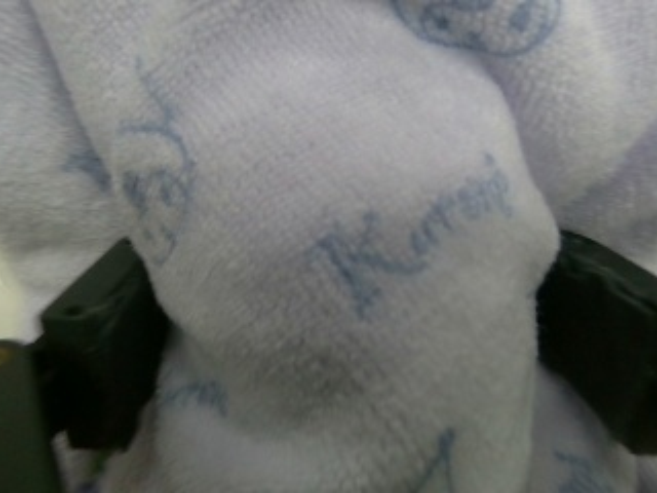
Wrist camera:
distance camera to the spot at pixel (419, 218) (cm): 6
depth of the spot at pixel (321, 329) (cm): 6
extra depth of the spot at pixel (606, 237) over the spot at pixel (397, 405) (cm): 3
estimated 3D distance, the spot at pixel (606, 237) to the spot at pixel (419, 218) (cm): 5
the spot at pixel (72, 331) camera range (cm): 6
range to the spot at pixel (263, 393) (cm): 7
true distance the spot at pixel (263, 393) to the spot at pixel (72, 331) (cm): 3
